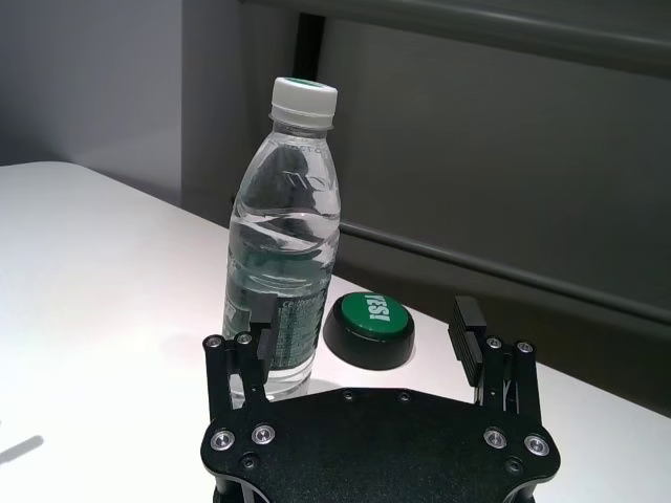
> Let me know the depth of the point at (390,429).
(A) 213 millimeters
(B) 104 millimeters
(B) 104 millimeters
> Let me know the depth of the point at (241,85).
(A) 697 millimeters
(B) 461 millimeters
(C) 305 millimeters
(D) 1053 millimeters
(A) 697 millimeters
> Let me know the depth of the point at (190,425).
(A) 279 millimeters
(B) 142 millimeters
(A) 279 millimeters
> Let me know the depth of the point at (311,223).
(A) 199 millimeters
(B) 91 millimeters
(A) 199 millimeters
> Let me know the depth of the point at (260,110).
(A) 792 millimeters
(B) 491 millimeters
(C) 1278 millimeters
(A) 792 millimeters
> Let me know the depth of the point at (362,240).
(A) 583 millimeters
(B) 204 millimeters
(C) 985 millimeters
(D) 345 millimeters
(C) 985 millimeters
